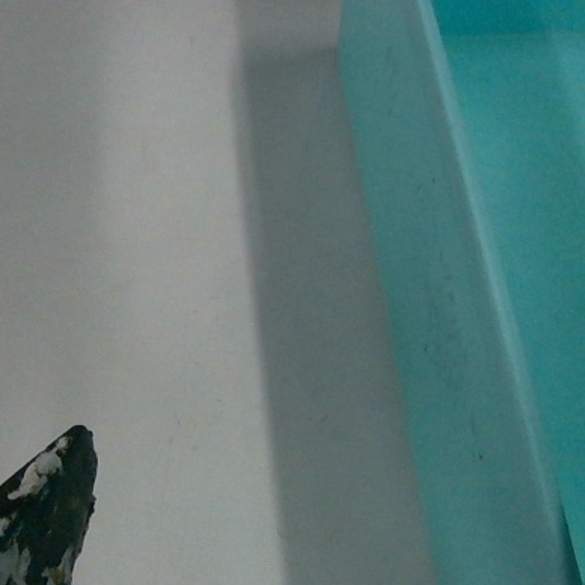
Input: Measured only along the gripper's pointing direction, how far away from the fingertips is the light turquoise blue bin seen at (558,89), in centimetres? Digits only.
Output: 20
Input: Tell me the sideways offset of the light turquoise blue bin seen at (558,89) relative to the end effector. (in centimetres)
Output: right 11
